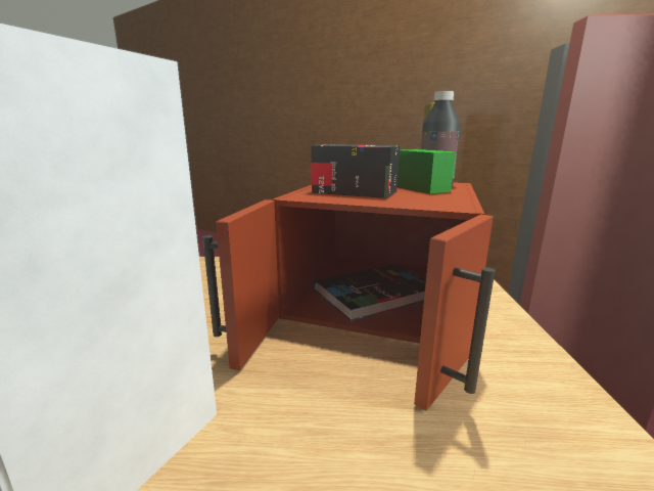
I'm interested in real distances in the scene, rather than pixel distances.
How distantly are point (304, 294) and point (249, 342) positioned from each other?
179mm

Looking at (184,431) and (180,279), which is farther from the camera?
(184,431)

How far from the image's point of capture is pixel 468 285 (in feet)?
1.23

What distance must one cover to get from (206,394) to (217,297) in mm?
121

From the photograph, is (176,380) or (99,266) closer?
(99,266)

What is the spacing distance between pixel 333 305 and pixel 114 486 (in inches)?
13.91

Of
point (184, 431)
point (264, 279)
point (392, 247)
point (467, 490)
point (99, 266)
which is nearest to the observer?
point (99, 266)

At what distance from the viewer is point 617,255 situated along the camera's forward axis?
1.11 meters

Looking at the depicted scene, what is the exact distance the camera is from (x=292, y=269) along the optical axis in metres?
0.56

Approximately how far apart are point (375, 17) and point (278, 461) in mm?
2850

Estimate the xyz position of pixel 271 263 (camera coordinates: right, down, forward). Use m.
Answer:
(-0.077, 0.025, 0.485)

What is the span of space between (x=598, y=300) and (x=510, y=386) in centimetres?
103.9

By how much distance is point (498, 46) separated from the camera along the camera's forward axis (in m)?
2.10

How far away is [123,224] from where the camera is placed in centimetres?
23.6

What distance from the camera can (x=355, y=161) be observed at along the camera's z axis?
0.50 metres

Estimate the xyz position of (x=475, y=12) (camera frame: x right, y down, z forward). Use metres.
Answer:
(0.904, -1.414, 2.124)

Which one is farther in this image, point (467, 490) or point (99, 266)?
point (467, 490)

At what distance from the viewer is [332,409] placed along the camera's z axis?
0.36 m

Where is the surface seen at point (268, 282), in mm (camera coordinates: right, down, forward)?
(-81, 51, 479)

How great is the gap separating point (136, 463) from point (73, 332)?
0.426ft

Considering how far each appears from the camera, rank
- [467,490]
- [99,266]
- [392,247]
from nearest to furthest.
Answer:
[99,266], [467,490], [392,247]

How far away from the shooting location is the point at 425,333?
334 mm

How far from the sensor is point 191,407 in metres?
0.32
